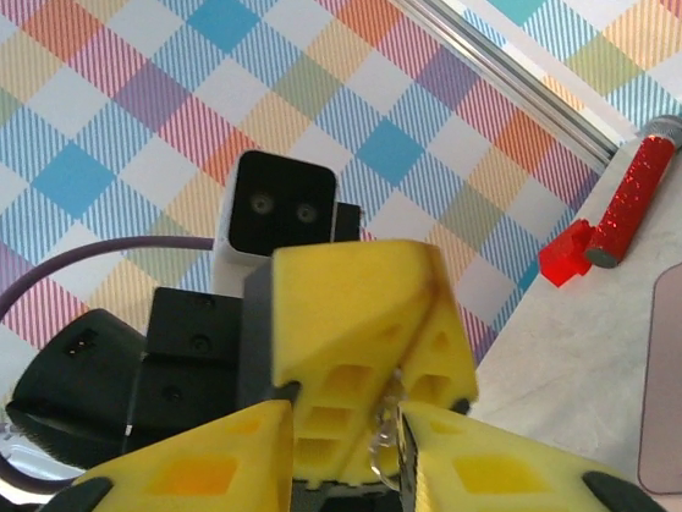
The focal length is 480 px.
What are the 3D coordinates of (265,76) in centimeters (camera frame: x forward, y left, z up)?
(77.8, 12.3, 29.5)

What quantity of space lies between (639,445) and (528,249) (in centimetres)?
57.3

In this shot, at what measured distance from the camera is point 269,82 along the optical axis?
2.553 ft

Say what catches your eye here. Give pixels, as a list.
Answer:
- small silver ring (381, 438)

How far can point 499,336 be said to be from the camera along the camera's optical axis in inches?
27.89

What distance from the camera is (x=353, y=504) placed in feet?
0.453

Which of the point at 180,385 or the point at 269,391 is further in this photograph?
the point at 180,385

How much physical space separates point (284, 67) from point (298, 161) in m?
0.660

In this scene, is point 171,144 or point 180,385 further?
point 171,144

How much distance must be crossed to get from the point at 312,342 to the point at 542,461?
1.84 inches

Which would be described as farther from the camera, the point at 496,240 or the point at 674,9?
the point at 496,240

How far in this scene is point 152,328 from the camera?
0.146 m

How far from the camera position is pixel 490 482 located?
0.072 meters

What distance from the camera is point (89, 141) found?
2.377 feet

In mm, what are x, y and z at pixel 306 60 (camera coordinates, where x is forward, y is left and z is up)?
(792, 58, 327)

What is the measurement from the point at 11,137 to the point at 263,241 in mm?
727

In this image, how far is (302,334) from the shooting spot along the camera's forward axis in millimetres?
99

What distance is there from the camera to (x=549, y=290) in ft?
2.209
